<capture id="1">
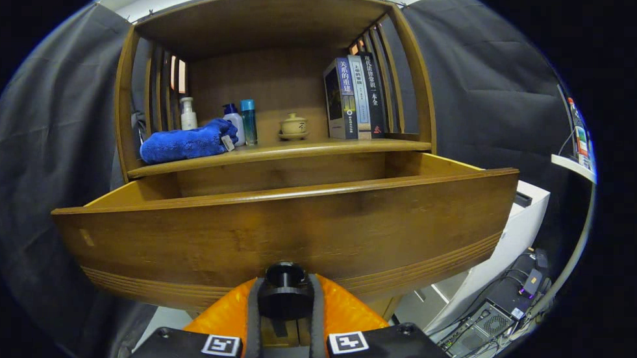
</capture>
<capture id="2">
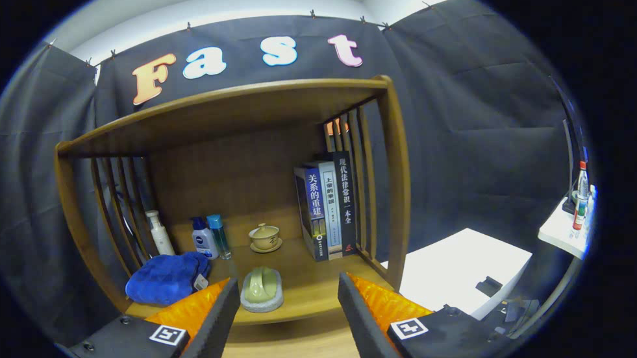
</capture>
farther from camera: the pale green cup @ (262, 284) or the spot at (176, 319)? The pale green cup @ (262, 284).
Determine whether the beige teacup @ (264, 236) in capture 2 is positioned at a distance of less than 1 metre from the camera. Yes.
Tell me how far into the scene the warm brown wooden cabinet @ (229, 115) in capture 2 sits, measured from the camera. 0.356 metres.
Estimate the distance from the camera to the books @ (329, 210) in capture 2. 0.475 metres.
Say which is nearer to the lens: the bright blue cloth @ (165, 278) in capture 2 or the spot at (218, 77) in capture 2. The bright blue cloth @ (165, 278) in capture 2.
